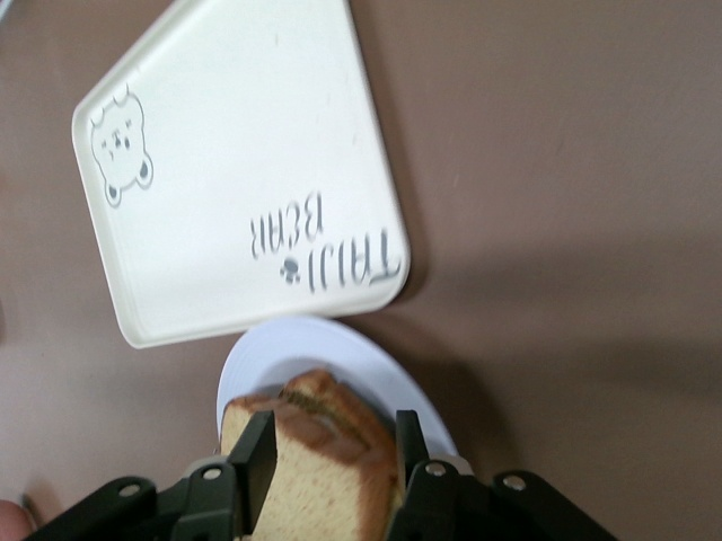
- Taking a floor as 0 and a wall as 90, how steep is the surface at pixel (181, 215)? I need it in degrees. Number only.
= 0
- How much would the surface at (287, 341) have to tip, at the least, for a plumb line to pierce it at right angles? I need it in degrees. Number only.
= 15
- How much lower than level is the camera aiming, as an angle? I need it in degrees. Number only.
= 53
